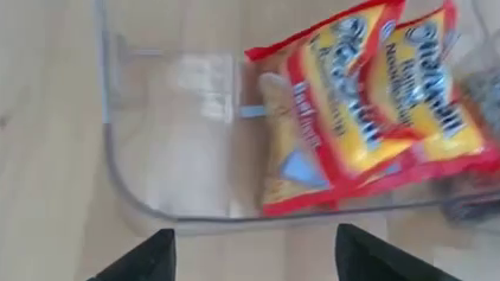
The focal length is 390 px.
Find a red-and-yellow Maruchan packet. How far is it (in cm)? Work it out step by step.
Position in the image: (411, 94)
Opposite edges: (390, 37), (438, 176)
Apparent span = sqrt((438 - 390)^2 + (176 - 37)^2) = 147 px
True span: about 9.6 cm
Distance = focal length * true span / apparent span = 390 * 9.6 / 147 = 25.5 cm
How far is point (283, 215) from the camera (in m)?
0.289
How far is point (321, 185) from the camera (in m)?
0.238
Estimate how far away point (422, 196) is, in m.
0.334
